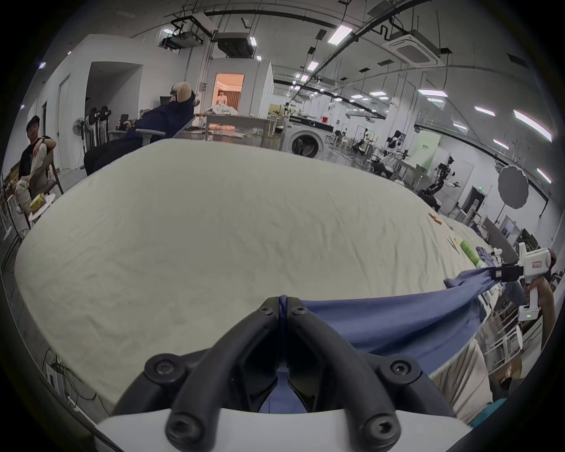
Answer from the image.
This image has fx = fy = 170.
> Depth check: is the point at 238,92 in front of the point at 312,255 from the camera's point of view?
nope
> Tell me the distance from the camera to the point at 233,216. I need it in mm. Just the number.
349
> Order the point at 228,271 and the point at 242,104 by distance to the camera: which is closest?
point at 228,271
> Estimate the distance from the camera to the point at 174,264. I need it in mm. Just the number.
220
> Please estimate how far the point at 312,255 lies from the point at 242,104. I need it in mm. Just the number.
7101
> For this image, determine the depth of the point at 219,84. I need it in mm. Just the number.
4910
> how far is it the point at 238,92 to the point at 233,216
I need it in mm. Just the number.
7475
